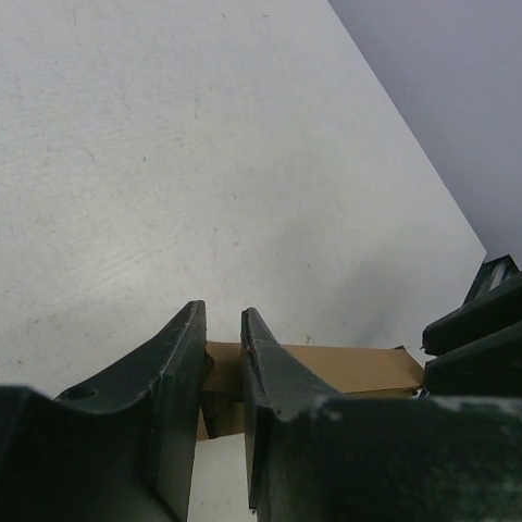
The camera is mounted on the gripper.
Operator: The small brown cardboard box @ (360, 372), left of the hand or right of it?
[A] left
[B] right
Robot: B
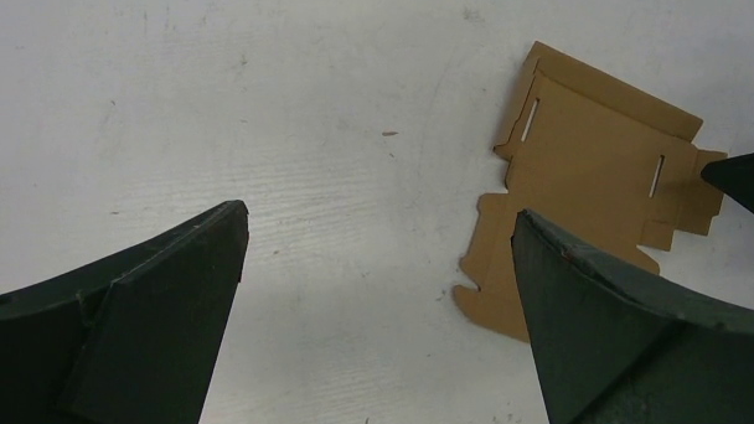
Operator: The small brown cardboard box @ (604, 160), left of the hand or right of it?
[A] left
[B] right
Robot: B
